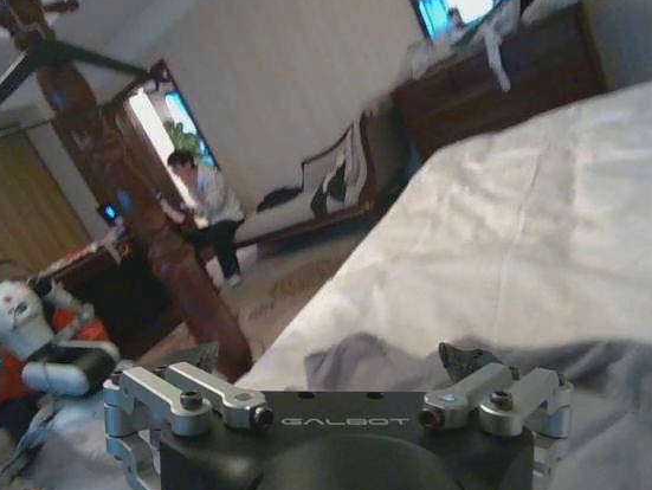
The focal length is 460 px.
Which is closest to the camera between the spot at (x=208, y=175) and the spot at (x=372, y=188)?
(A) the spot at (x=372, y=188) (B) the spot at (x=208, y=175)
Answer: A
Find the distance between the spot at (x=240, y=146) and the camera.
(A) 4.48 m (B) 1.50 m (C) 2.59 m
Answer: A
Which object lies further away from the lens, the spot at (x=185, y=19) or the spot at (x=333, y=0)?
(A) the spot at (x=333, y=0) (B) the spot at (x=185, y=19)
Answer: B
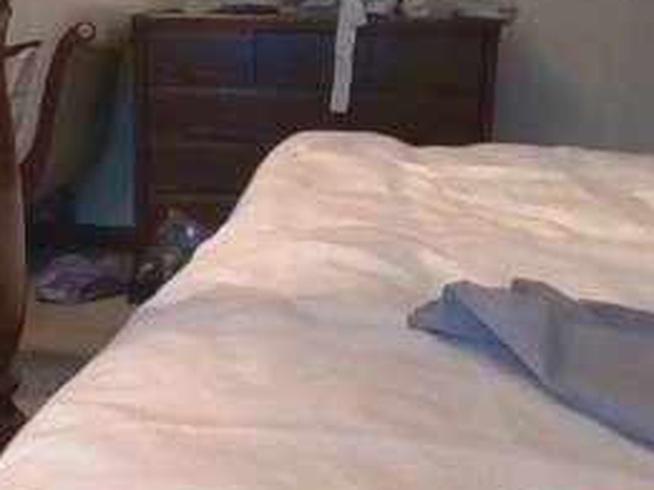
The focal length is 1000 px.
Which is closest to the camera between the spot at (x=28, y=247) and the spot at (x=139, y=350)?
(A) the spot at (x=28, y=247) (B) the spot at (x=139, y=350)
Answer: B
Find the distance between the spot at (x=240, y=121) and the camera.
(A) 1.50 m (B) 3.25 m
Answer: B
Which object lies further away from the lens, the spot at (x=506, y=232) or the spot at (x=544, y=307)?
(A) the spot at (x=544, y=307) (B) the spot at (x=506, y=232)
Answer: B
